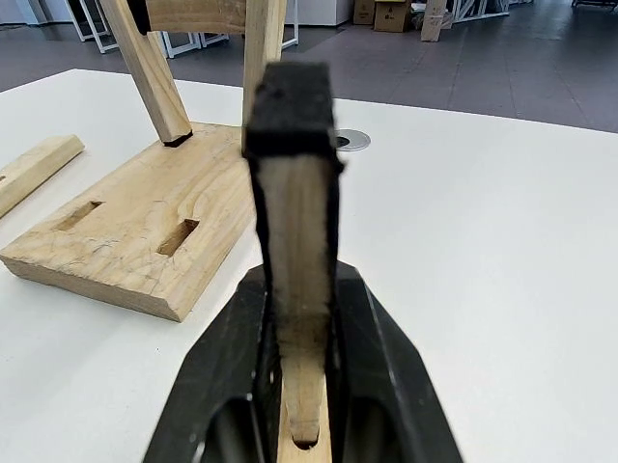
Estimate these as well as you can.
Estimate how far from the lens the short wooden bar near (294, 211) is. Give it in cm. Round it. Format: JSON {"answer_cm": 5}
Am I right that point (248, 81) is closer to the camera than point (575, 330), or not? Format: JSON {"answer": false}
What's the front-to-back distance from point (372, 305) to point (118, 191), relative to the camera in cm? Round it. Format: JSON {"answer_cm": 17}
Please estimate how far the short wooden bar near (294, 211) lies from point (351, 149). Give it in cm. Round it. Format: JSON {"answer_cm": 27}
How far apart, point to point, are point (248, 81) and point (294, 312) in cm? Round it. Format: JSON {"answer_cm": 23}
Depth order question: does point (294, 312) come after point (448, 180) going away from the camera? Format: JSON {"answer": false}
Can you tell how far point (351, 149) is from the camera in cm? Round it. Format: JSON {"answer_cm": 30}
